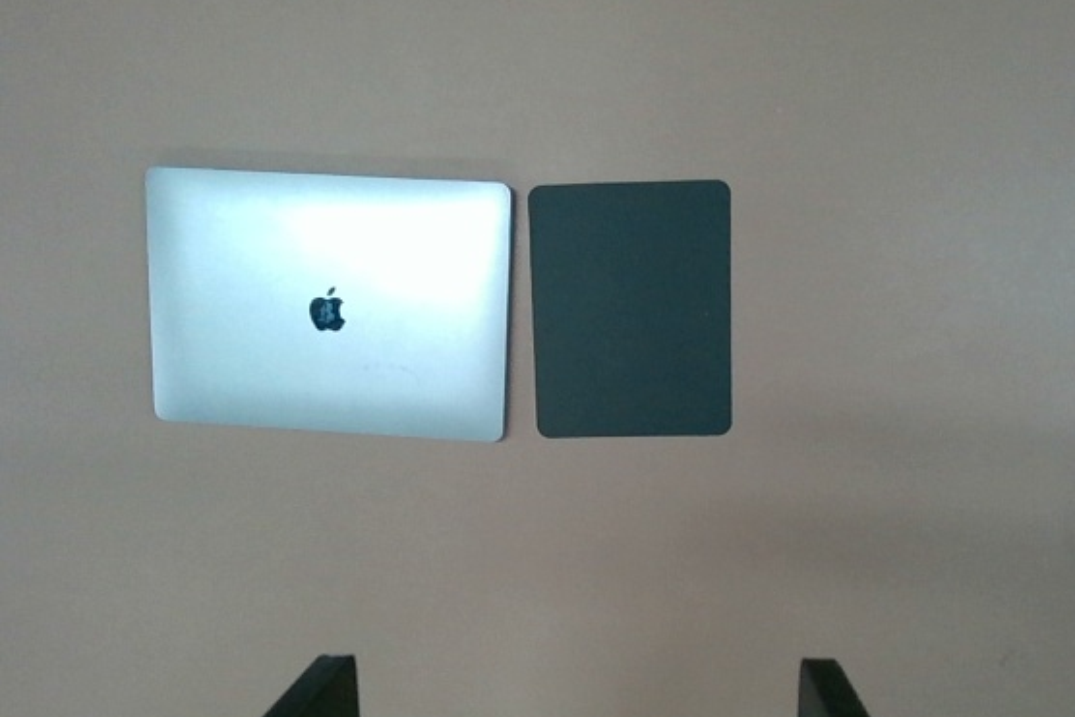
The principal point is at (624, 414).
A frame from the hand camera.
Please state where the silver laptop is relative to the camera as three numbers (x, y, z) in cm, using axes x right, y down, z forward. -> -25.0, -9.4, 62.0
